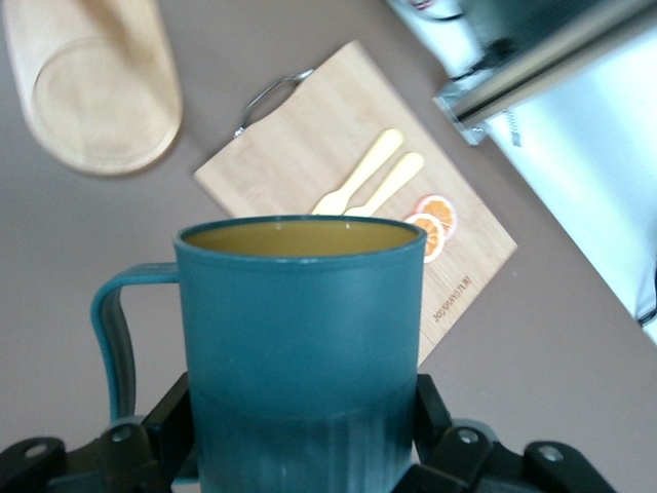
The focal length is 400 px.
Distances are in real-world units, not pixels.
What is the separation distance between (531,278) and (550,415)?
0.189 metres

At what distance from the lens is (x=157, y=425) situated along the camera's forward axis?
11.6 cm

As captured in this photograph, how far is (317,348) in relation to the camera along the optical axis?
102 millimetres

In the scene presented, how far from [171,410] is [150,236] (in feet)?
1.019

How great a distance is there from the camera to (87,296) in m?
0.379

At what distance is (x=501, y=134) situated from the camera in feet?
1.773

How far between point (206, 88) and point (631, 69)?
25.80 inches

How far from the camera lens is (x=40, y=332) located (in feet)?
1.200

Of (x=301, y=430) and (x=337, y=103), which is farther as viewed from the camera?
(x=337, y=103)

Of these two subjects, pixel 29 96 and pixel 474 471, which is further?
pixel 29 96

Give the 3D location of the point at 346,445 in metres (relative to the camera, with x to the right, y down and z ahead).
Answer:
(0.004, 0.055, 0.112)

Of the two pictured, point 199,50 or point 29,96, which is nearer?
point 29,96

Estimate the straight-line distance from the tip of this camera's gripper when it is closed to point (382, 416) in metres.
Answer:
0.055

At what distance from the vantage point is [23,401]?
36.0 centimetres

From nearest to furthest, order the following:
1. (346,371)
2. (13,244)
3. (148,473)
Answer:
(148,473)
(346,371)
(13,244)

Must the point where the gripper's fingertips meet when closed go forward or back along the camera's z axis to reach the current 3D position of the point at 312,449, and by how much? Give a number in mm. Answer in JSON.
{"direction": "back", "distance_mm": 55}

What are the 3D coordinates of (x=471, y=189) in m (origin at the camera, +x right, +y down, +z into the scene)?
(0.175, -0.077, 0.495)

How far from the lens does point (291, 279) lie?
97mm

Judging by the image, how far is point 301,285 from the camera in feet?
0.319

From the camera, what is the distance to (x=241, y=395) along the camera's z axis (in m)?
0.107

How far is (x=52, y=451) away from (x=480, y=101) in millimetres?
477

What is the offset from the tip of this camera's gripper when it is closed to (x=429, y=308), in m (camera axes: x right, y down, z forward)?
(0.126, 0.006, 0.307)

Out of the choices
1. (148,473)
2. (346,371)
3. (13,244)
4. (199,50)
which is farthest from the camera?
(199,50)

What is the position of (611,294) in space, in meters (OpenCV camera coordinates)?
(0.413, 0.064, 0.582)

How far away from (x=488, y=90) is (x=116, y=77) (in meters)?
0.384

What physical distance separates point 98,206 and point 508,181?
49.0 centimetres

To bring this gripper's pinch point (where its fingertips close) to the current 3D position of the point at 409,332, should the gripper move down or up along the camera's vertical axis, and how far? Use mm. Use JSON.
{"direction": "up", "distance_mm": 38}
